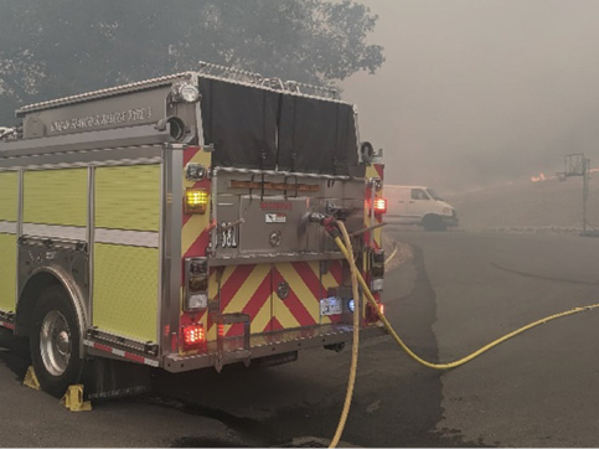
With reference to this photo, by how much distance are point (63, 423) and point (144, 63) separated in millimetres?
16674

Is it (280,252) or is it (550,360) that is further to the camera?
(550,360)

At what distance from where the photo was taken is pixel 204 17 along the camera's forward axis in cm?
2102

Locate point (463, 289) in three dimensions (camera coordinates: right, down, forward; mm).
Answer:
(3409, 1358, 14316)

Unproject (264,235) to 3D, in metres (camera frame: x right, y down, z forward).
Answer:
(-0.31, 0.09, 6.02)

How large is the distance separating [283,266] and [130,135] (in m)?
1.82

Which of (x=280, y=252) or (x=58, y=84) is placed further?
(x=58, y=84)

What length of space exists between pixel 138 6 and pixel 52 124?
45.0ft

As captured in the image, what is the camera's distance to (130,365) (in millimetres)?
6142

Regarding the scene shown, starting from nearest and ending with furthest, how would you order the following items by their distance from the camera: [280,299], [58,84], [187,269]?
[187,269] → [280,299] → [58,84]

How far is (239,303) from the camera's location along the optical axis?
5.92 meters

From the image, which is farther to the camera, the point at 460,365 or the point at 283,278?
the point at 460,365

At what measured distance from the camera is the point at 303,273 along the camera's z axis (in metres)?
6.49

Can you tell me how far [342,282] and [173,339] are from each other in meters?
2.15

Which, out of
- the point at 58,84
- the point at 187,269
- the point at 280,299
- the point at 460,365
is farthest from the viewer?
the point at 58,84

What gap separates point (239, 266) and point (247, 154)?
0.99 m

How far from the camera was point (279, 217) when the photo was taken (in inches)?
241

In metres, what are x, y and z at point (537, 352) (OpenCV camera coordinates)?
(2.90, 1.56, 8.40)

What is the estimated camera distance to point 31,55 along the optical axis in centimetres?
1966

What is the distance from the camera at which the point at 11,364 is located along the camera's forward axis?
783cm

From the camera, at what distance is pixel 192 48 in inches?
824

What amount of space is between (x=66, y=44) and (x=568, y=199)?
4574cm

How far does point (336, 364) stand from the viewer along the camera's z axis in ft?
26.9
